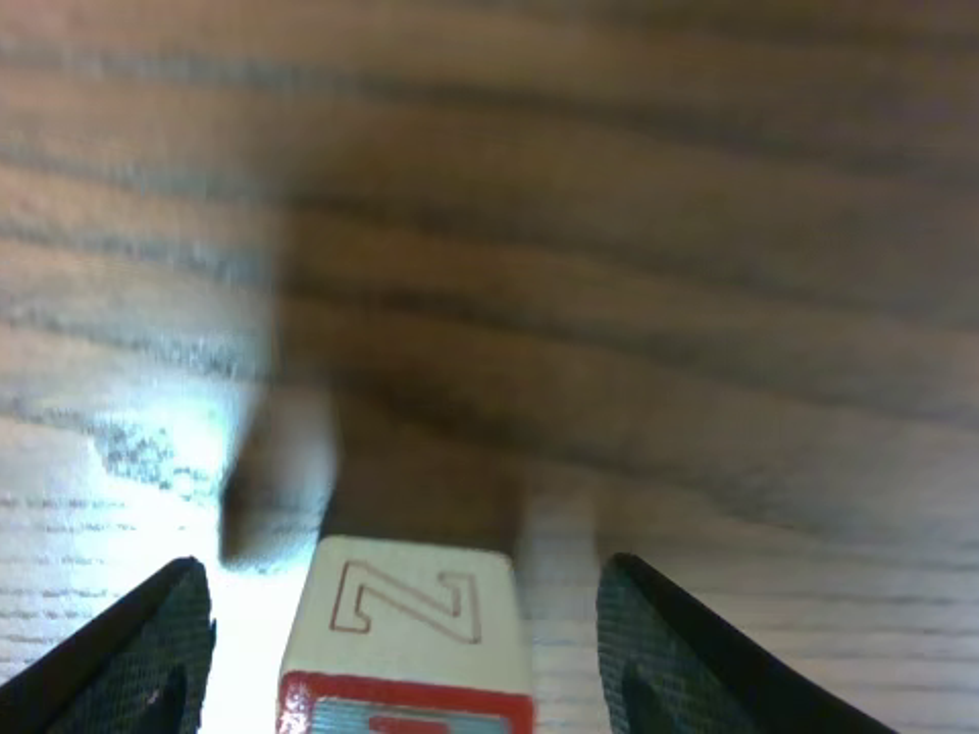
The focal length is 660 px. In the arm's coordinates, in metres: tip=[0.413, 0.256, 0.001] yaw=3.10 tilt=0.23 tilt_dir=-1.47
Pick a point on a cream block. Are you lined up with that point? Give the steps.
Cream block: pixel (406, 633)
Where the gripper would land: (394, 607)
Error right in the image ≈ 0.003 m
Error up in the image ≈ 0.005 m (measured in the arm's xy plane; from this camera angle, the point appears below the landing spot)
Image right, in the arm's axes = (cos(yaw), sin(yaw)) = (cos(3.10), sin(3.10)) = (-0.999, 0.042)
Image up, in the arm's axes = (-sin(yaw), cos(yaw)) = (-0.042, -0.999)
Move = error right * image right + error up * image up = 0.003 * (-0.999, 0.042) + 0.005 * (-0.042, -0.999) = (-0.003, -0.005) m
Goal = tip + move = (0.413, 0.256) + (-0.003, -0.005) = (0.410, 0.251) m
Length of the move = sqrt((-0.003)^2 + (-0.005)^2) = 0.006 m
Lined up (within 0.02 m)? 0.006 < 0.02, so yes
